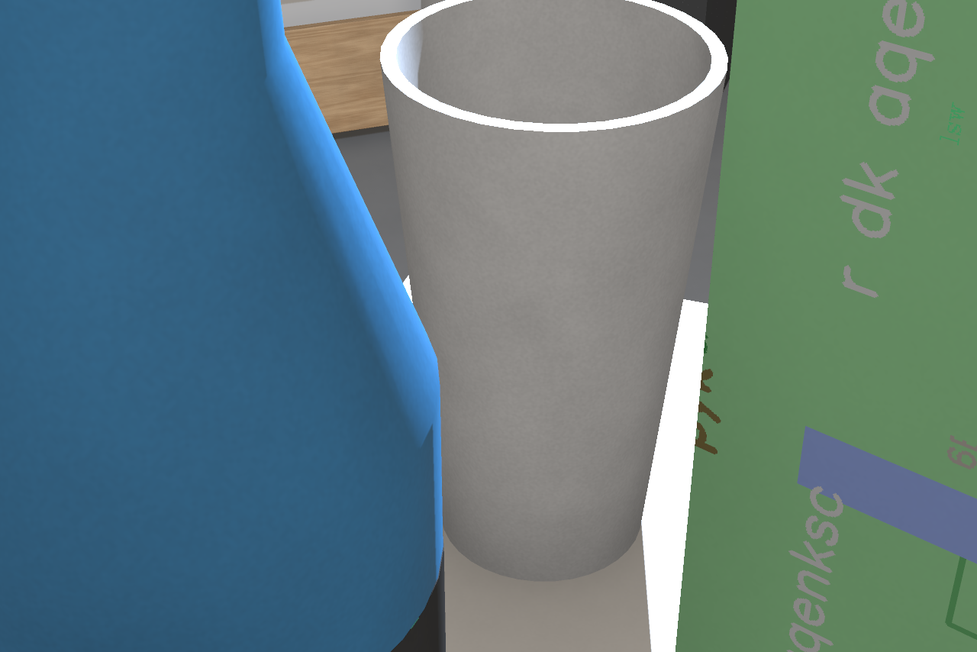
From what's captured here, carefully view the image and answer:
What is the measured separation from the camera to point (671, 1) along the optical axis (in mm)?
1741

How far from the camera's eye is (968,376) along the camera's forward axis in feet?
0.475

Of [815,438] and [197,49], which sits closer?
[197,49]

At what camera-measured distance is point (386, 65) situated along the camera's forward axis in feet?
0.966

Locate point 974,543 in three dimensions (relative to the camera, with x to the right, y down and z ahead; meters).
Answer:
(0.047, 0.021, 0.153)

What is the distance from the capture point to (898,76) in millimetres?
136

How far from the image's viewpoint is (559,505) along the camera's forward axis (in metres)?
0.330

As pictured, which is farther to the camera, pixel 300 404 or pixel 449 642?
pixel 449 642

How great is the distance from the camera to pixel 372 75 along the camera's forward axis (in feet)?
5.907

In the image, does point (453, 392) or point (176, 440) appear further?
point (453, 392)

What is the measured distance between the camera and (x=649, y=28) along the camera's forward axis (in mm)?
320

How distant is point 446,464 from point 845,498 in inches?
7.21

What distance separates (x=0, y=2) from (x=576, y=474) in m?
0.211

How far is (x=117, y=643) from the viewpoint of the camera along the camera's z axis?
0.150 m

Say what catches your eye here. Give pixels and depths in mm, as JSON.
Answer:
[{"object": "cup", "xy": [549, 256], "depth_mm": 289}]

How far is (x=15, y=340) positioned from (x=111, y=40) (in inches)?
1.14

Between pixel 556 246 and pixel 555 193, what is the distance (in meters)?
0.012

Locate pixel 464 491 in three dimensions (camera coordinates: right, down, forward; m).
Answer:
(-0.005, 0.035, 0.337)
